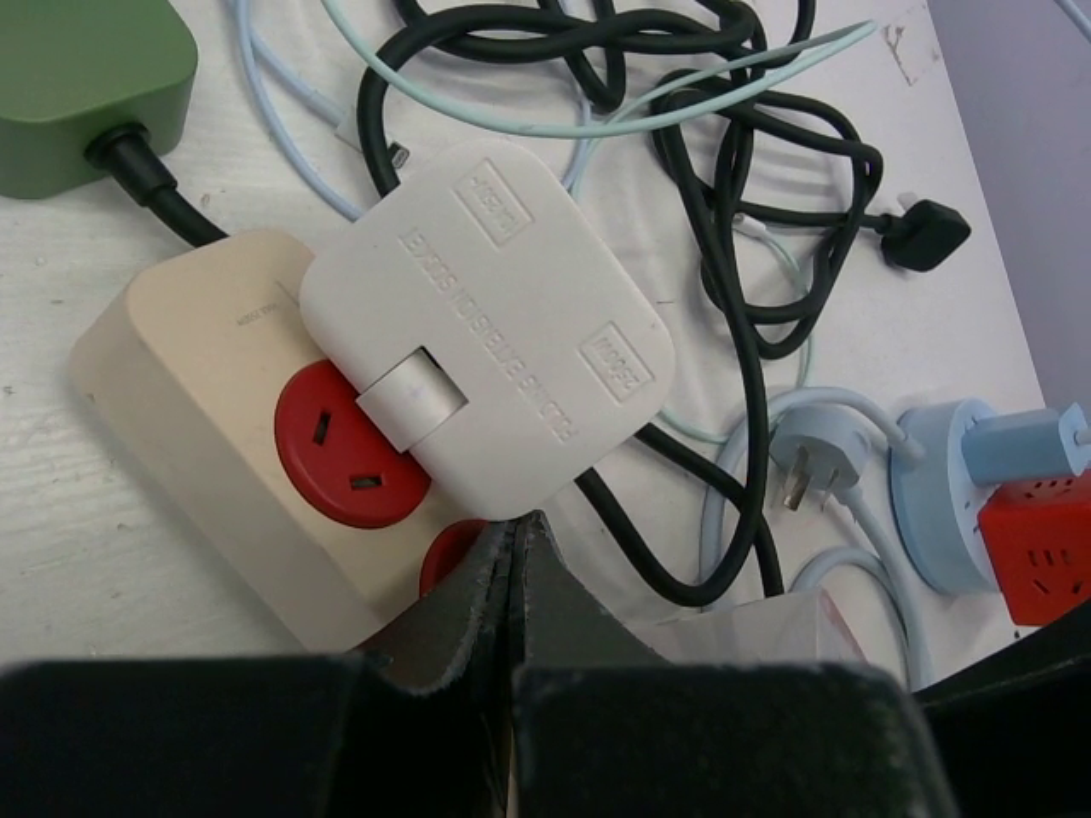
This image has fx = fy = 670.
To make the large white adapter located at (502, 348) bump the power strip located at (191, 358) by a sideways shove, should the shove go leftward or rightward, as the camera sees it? leftward
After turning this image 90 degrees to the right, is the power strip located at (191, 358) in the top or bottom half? top
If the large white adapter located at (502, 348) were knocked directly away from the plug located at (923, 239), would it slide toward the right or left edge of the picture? left
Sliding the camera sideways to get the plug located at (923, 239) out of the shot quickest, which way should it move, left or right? left
